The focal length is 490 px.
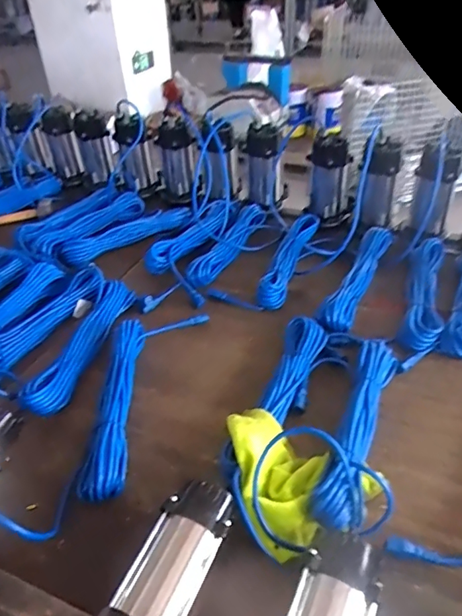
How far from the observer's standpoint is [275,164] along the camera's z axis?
122.4cm

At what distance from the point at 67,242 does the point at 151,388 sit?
1.758ft

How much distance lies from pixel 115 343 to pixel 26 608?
1.388 feet

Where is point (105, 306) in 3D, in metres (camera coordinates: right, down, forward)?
(-0.258, -0.003, 1.002)

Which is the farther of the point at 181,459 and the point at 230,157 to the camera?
the point at 230,157

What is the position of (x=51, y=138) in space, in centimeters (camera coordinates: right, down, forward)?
(-52.4, -49.5, 142.3)

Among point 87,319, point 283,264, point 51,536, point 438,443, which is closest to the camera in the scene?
point 51,536

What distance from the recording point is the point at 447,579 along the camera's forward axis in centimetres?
60.6

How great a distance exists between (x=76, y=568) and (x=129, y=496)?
0.109 metres

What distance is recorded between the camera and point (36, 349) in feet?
3.111

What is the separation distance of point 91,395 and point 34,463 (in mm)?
136

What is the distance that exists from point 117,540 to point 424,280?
760 millimetres

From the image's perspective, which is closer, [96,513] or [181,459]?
[96,513]

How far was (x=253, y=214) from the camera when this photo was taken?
1251 millimetres

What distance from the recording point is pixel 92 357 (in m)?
0.925

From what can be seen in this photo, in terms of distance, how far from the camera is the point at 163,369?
910mm

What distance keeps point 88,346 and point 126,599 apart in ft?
1.629

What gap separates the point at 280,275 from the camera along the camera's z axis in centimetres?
104.6

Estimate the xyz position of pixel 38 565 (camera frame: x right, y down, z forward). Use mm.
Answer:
(-249, 332, 630)

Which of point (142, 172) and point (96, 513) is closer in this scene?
point (96, 513)

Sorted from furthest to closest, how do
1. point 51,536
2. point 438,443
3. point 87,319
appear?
point 87,319 → point 438,443 → point 51,536

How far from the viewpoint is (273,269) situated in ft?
3.478

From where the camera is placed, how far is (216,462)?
2.406 feet
